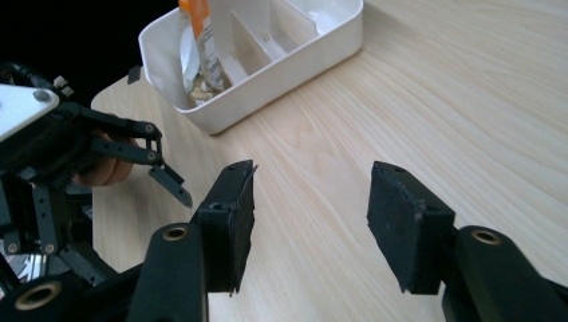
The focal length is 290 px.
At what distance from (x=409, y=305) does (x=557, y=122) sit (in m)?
0.178

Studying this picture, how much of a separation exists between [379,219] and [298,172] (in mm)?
177

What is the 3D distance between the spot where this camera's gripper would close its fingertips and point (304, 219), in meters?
0.138

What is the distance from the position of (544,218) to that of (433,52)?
18.7cm

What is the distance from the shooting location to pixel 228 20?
38.1 cm

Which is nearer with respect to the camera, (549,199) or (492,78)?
(549,199)

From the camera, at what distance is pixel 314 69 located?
322mm

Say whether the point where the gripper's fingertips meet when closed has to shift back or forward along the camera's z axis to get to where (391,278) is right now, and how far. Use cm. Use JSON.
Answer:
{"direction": "forward", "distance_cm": 8.5}

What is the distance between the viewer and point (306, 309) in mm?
204

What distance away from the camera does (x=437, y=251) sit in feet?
0.239

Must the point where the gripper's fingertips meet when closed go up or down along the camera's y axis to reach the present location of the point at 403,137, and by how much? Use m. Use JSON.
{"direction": "up", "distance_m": 0.027}

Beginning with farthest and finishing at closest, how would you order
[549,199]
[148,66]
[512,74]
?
1. [148,66]
2. [512,74]
3. [549,199]

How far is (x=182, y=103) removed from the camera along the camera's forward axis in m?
0.336

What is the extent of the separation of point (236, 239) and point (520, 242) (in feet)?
0.652

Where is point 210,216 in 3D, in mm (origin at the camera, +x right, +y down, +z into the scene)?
(-18, 14, 71)

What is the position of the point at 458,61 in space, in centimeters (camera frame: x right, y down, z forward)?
(17.1, -9.7, 28.2)

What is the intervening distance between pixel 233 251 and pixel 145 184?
0.979 ft

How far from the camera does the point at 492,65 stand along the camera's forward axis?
266 millimetres

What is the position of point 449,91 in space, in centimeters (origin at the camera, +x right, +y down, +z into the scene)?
(15.2, -6.3, 26.6)

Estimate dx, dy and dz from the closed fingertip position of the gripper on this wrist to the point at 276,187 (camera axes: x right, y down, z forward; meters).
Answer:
(-0.015, 0.018, 0.159)

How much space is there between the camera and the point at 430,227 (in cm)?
7.1

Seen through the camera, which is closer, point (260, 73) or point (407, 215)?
point (407, 215)

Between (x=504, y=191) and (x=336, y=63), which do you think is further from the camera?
(x=336, y=63)

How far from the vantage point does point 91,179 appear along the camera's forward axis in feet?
0.826

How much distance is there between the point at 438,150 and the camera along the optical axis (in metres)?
0.237

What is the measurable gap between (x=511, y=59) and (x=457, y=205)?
0.158m

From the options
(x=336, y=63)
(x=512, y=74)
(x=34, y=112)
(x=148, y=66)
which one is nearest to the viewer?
(x=34, y=112)
